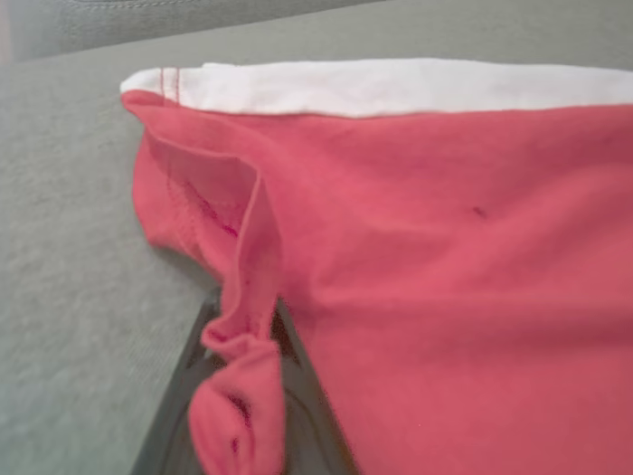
### Checking: how far is the surface at (x=4, y=179) from my camera right now?
roughly 11.8 cm

### i need the depth for the surface at (x=376, y=103)
roughly 15.4 cm

### Checking: how far is the surface at (x=56, y=30) from my camera right now?
roughly 31.6 cm

### When you look at this photo, can you tell me which of the two, the surface at (x=392, y=322) or the surface at (x=393, y=213), is positioned farther away from the camera that took it?
the surface at (x=393, y=213)

### What's the length of the vector from the surface at (x=376, y=103) to the surface at (x=393, y=213)?
roughly 4.3 cm

